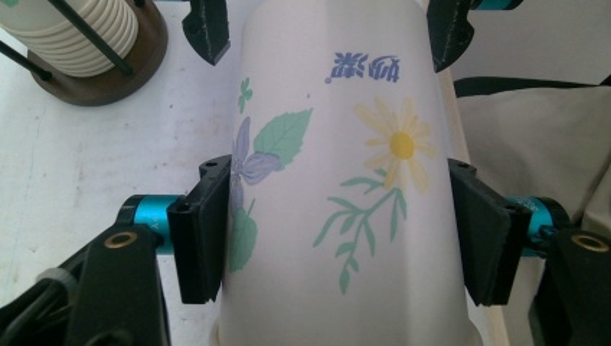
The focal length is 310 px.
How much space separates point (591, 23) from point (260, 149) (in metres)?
1.352

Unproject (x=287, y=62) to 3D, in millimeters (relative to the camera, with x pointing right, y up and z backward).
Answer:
(-4, 27, -76)

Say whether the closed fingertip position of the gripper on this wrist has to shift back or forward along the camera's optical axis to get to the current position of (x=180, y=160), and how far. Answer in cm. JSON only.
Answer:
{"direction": "forward", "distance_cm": 10.9}

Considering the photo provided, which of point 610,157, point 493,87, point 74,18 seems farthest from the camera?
point 493,87

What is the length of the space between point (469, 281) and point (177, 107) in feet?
0.727

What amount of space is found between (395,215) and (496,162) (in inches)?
13.86

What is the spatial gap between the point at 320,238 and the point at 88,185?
22.1 cm

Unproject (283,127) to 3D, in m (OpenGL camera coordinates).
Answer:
(-0.005, 0.011, -0.075)

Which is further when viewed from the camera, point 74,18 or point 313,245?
point 74,18

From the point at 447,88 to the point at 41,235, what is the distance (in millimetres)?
302

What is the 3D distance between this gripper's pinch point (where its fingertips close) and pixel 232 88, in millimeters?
157

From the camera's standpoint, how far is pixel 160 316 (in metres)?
0.049

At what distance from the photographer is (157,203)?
82 mm

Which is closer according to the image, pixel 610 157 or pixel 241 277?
pixel 241 277

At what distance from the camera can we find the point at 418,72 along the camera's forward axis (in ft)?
0.261

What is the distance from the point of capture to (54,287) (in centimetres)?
6.2

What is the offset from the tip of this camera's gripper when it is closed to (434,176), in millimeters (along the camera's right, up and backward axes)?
(22, 7, 37)

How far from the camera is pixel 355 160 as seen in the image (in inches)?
2.79

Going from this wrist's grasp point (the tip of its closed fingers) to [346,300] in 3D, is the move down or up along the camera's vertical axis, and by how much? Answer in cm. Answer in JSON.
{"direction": "down", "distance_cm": 1.9}

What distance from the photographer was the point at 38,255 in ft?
0.686

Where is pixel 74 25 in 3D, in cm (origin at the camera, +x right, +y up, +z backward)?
(-13.6, 8.7, -18.2)

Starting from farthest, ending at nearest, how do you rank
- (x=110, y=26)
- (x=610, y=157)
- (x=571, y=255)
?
1. (x=610, y=157)
2. (x=110, y=26)
3. (x=571, y=255)

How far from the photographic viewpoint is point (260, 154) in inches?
3.02

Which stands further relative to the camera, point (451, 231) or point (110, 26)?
point (110, 26)

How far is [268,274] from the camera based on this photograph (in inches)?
2.73

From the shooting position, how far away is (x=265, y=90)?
0.257 feet
